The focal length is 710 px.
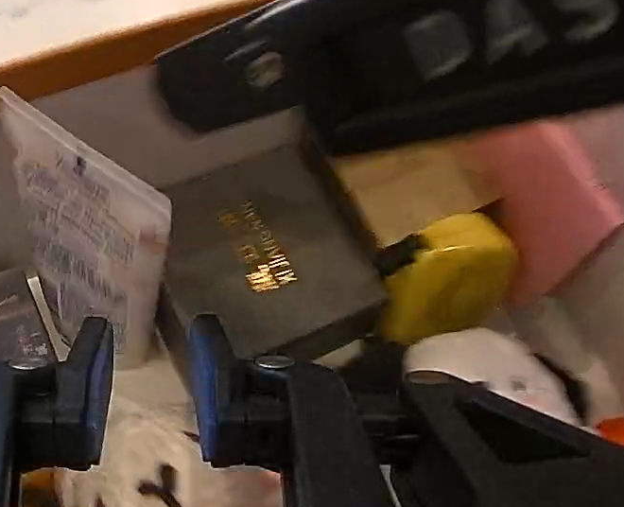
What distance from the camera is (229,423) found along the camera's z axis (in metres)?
0.10

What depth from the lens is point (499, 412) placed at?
0.309 feet

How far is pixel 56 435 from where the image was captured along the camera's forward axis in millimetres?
89

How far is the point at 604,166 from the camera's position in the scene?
25.3cm

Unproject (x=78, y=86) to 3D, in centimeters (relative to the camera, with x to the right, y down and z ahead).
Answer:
(-7.8, -5.6, 22.4)

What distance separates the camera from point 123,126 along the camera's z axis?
0.24 meters

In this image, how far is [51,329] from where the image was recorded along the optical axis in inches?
9.38

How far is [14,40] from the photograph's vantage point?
0.983 ft

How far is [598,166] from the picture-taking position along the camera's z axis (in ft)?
0.84

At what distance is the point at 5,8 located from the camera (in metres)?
0.31

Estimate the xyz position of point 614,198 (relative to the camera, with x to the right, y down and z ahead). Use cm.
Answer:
(11.8, -1.8, 25.5)
